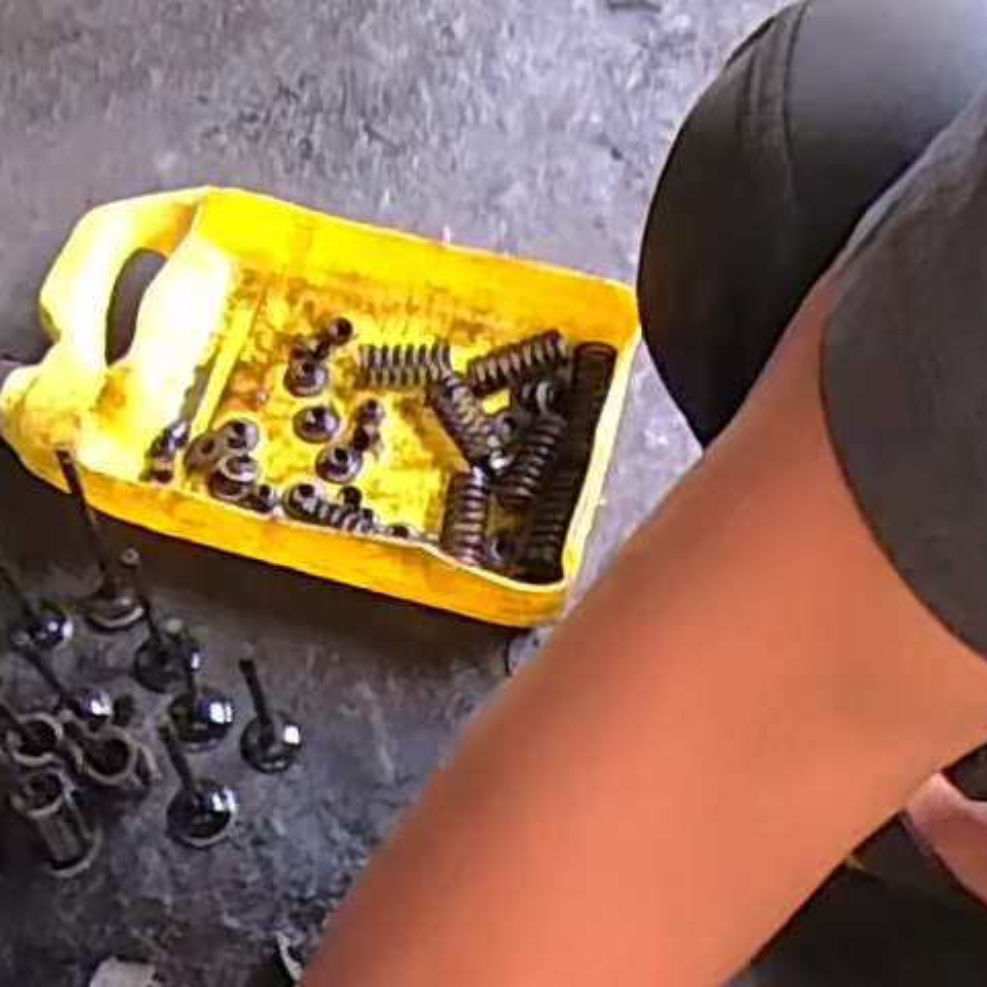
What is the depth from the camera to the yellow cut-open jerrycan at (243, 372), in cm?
63.2
